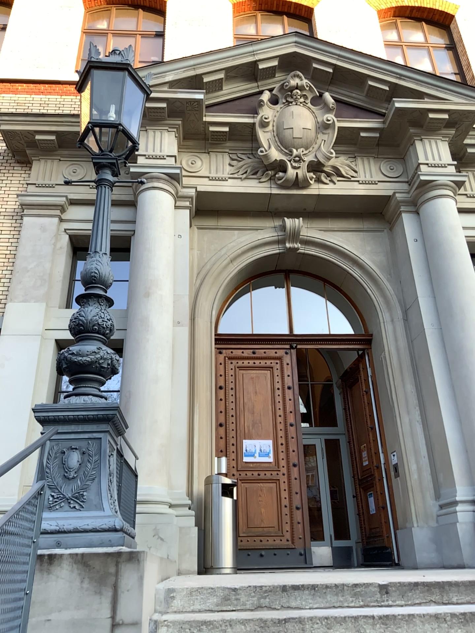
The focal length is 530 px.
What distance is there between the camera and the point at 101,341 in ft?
10.8

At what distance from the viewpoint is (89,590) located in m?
2.38

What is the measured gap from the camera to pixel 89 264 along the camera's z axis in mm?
3504

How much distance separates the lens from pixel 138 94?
4566 mm

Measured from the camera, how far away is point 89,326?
3324 millimetres

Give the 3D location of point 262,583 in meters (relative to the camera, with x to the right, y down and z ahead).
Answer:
(0.15, 1.55, 2.97)

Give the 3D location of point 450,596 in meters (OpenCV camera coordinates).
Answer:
(1.22, 1.64, 3.00)

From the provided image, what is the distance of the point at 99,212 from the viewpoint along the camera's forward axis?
373 cm

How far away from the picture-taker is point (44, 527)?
231 cm

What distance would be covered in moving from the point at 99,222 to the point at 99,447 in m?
1.60

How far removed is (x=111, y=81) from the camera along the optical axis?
13.8 feet

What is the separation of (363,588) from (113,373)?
193 centimetres

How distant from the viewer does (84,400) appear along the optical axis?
3.00 meters

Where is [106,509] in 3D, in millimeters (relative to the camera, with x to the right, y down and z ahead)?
(-683, 1047, 2756)

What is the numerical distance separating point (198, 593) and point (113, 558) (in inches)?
28.7
